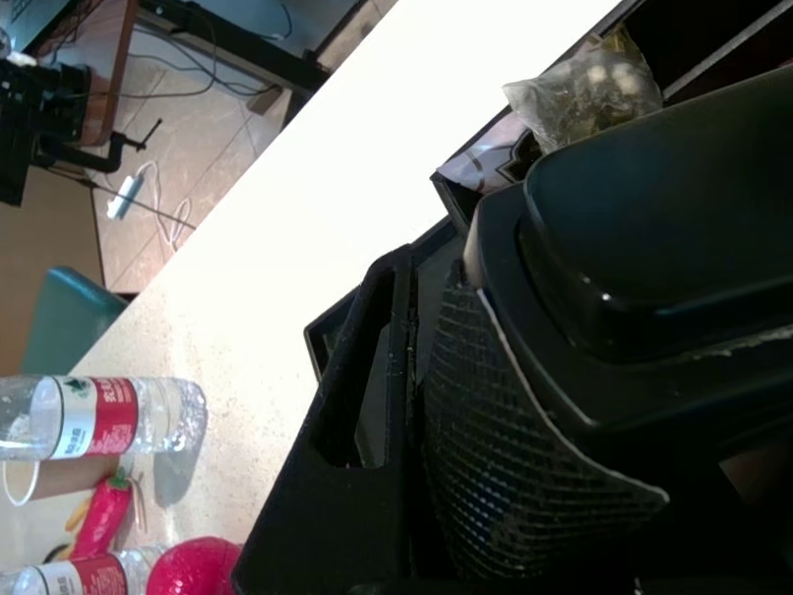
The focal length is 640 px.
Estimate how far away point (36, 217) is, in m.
2.686
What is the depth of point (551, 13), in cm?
38.6
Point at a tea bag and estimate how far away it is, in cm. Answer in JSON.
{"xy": [585, 93], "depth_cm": 23.8}
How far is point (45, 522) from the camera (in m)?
0.746
